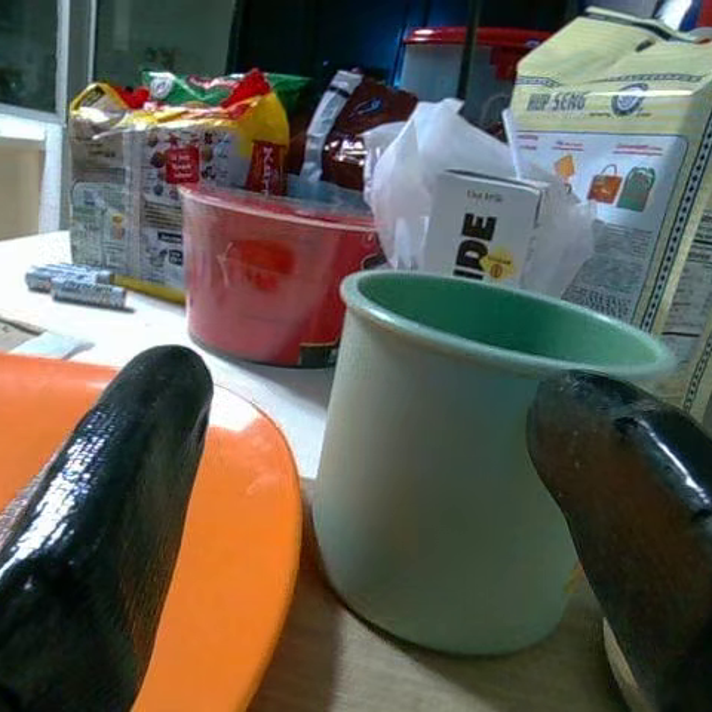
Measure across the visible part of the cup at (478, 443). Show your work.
Physical size: about 11.0 cm
Edges: (431, 647), (515, 289)
Size in pixels = sqrt((515 - 431)^2 + (647 - 289)^2) = 368 px
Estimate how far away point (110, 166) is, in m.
0.409
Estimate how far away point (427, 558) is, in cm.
14.0
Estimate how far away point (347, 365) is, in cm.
15.4
